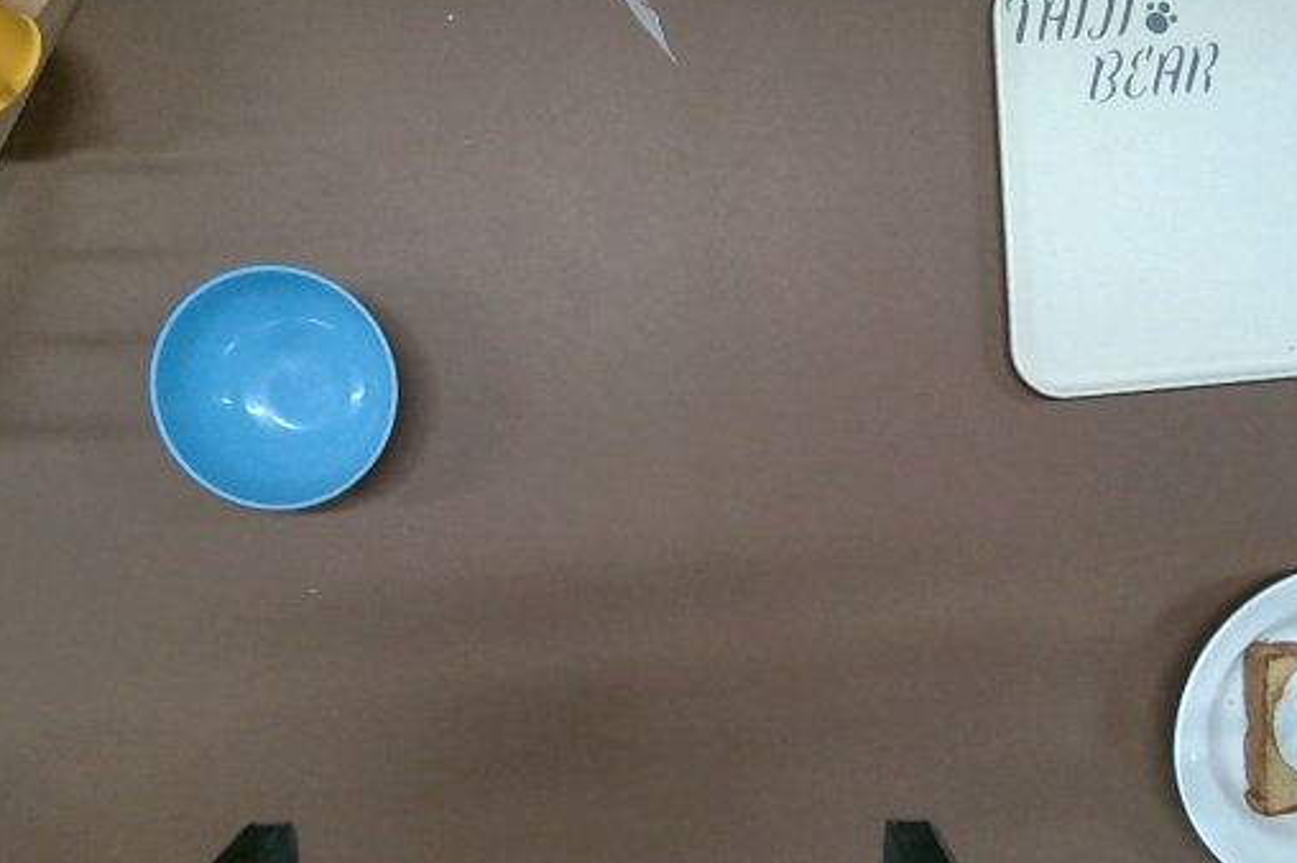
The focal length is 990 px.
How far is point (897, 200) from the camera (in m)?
0.600
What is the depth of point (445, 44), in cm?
57.7
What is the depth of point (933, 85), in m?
0.595
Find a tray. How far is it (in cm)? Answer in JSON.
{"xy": [1237, 113], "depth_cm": 60.3}
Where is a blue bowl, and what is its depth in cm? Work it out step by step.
Location: (271, 368)
Endpoints: (151, 388), (397, 388)
Span in the image = 397 − 151 = 246 px
Physical span ≈ 13.2 cm
Distance = focal length × physical span ÷ span in the image = 990 × 13.2 ÷ 246 = 53.1 cm
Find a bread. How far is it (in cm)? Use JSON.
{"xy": [1280, 790], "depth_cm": 60.7}
